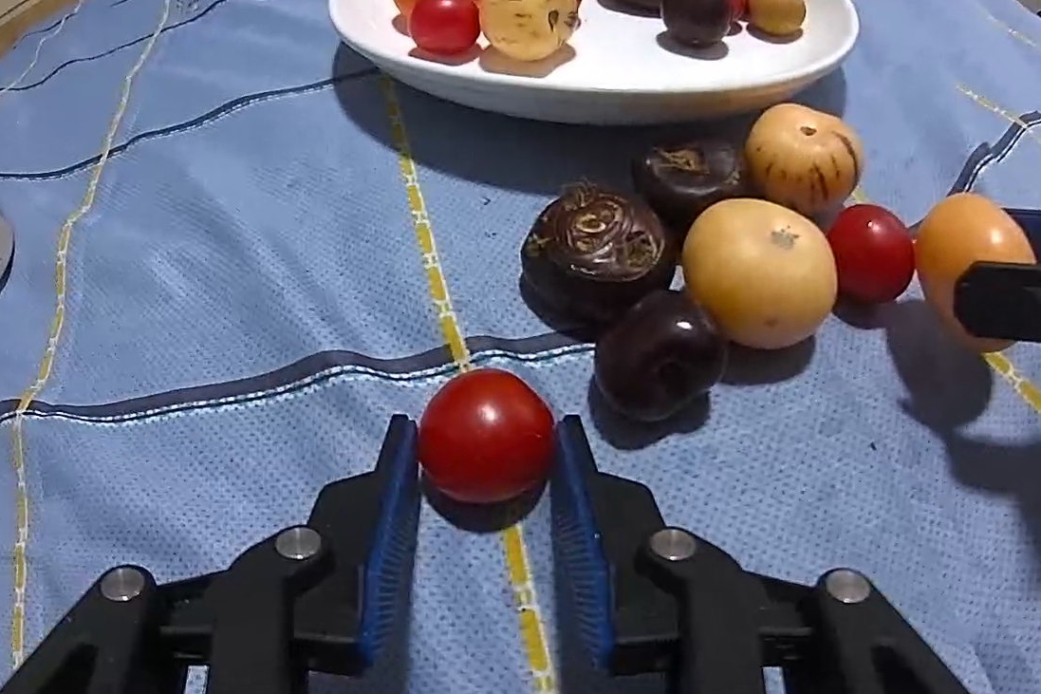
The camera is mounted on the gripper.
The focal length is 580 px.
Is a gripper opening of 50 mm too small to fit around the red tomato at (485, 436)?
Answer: No
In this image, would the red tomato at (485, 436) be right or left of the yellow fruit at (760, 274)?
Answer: left
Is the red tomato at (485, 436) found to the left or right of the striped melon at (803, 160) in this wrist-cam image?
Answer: left
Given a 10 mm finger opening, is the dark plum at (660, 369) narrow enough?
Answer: No
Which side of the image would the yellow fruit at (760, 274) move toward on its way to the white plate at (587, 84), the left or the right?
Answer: left
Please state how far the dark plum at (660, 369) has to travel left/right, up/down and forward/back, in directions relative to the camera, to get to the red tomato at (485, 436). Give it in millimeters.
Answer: 40 left; 12 down; 12 back
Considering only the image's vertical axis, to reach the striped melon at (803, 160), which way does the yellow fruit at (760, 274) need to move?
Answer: up
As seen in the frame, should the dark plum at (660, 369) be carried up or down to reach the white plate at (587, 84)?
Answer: up
